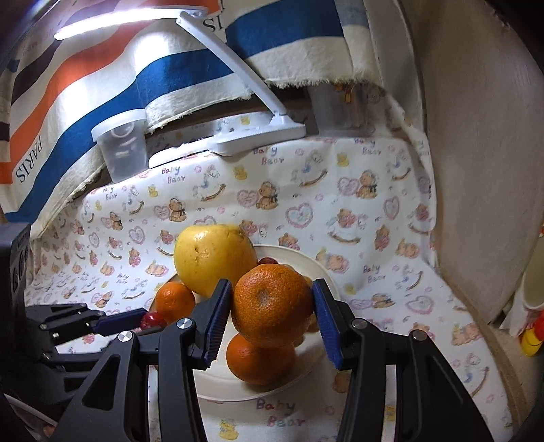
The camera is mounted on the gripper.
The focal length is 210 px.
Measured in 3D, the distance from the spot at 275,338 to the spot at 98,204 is 0.365 meters.
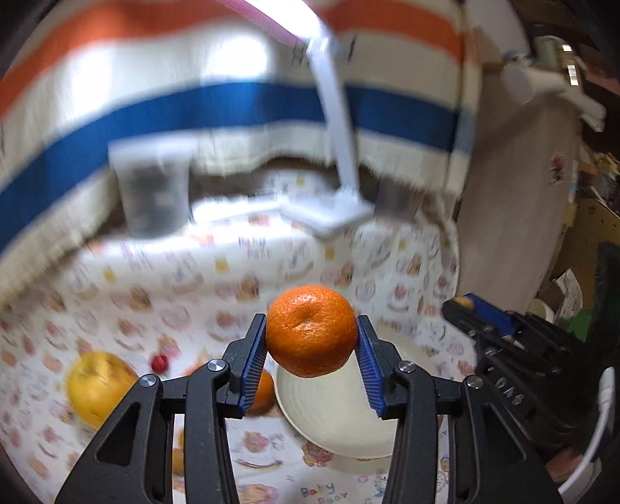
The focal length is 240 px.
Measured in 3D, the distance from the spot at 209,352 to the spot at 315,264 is 0.176 meters.
